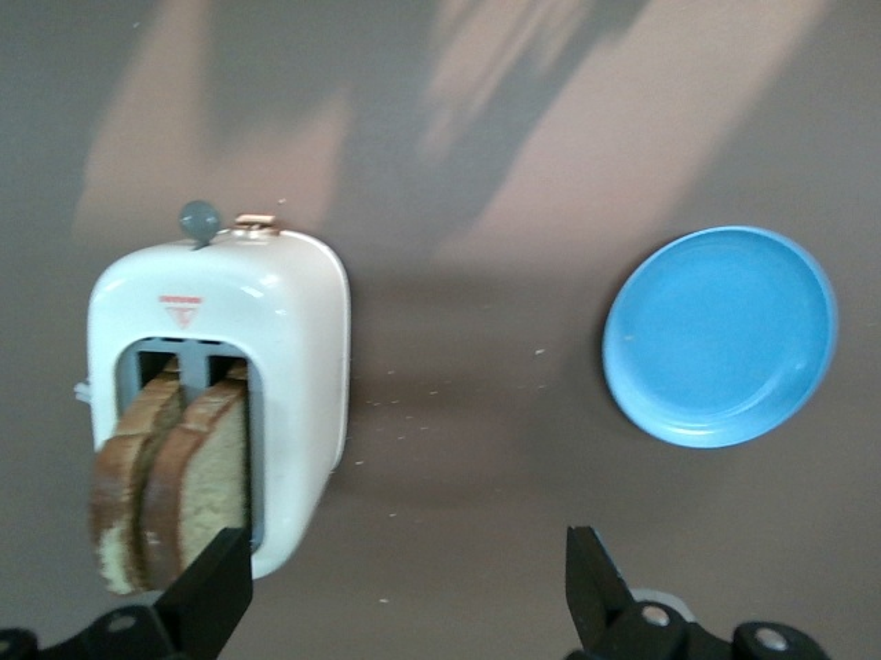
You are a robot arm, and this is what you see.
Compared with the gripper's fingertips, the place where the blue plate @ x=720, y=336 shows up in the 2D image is higher.
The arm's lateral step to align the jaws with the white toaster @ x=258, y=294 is 3.8 inches left.
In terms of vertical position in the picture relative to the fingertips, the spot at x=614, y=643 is further down.
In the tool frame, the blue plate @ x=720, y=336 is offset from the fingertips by 10.1 inches right, 1.4 inches up and 12.5 inches forward.
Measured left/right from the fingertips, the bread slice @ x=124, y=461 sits 5.9 inches left.
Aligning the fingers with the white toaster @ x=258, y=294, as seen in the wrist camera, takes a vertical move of 2.9 inches up.
